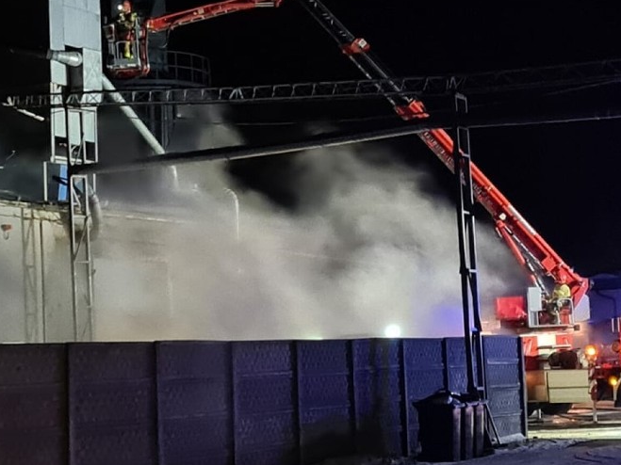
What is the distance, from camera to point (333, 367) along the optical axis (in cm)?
1628

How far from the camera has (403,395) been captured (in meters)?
17.8

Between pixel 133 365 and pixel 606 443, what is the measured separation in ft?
33.9

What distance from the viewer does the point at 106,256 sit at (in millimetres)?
25580

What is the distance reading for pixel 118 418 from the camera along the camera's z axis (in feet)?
41.5

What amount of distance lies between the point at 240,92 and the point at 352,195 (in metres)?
15.6

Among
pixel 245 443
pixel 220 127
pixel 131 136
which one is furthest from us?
pixel 220 127

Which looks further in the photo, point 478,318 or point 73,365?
point 478,318

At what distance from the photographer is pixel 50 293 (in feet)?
77.5

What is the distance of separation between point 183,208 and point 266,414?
14.6m

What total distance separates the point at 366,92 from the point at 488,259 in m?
10.6

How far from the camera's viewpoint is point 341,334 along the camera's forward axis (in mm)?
35148

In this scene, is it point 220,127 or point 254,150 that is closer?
point 254,150

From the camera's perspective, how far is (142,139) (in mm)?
32653

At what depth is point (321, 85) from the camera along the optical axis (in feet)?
66.4

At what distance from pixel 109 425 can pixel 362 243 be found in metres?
24.4

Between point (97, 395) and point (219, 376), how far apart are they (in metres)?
2.21

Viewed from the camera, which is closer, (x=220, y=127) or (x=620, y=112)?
(x=620, y=112)

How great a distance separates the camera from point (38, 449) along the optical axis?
11.6 metres

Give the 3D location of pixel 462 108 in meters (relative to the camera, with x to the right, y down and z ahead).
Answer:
(2.83, -2.31, 19.01)

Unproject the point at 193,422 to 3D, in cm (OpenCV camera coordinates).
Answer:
(-158, 257, 1369)

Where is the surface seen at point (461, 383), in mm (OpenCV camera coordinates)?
(2933, 2942, 19722)

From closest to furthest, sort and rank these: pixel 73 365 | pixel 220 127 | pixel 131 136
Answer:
pixel 73 365, pixel 131 136, pixel 220 127
